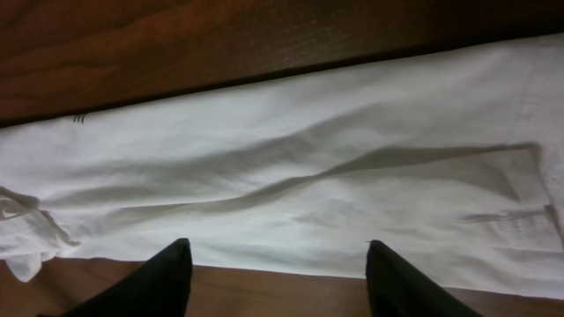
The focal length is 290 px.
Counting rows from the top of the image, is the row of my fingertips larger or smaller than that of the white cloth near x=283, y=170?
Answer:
Larger.
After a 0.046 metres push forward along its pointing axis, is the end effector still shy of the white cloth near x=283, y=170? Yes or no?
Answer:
Yes.
